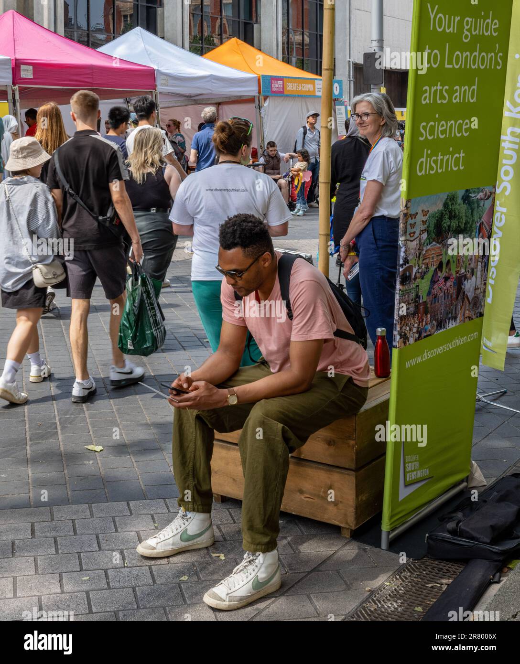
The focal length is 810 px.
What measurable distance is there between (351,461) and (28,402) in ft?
9.86

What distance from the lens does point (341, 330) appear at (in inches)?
144

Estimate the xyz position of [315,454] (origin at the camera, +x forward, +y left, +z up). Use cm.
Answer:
(379, -26, -58)

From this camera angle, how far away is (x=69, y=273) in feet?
19.3

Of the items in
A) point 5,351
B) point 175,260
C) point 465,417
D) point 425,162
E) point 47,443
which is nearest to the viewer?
point 425,162

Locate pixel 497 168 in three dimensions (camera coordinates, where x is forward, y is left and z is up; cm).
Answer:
(415, -122, 84)

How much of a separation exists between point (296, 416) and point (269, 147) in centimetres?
1690

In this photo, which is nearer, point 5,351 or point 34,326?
point 34,326

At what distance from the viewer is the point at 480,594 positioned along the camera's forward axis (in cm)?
328

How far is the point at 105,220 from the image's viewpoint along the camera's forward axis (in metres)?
5.77

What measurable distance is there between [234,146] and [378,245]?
1290 mm

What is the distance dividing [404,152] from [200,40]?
28.8 meters

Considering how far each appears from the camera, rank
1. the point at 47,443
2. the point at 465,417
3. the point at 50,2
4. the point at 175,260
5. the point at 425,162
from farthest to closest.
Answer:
the point at 50,2 > the point at 175,260 > the point at 47,443 > the point at 465,417 > the point at 425,162

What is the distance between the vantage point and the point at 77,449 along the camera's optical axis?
4953mm

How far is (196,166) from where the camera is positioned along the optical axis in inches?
538

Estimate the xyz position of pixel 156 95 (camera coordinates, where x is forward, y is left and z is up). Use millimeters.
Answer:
(13391, 1728, 3928)

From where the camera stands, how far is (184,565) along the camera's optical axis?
11.8 feet

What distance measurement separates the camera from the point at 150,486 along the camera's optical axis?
443 cm

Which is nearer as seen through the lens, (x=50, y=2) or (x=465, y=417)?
(x=465, y=417)

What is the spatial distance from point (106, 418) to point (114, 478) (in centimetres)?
104

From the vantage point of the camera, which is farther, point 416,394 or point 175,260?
point 175,260

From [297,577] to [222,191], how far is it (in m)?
2.38

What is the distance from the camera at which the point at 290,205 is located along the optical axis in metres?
19.5
